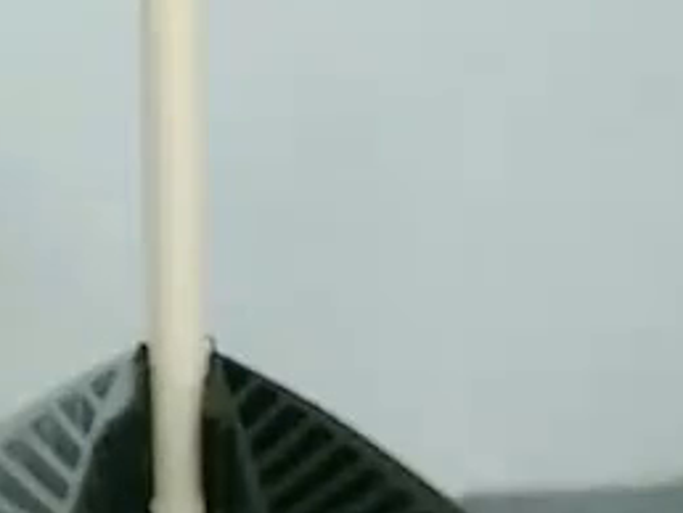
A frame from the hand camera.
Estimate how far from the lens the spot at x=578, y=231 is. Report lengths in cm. 63.6 centimeters
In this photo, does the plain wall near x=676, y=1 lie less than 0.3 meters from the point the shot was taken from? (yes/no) no
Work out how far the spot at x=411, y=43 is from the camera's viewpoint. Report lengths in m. 0.515 meters
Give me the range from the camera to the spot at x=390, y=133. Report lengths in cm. 54.0 centimeters
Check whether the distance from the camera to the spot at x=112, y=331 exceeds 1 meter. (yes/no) no
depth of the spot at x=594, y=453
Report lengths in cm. 75.9 centimeters
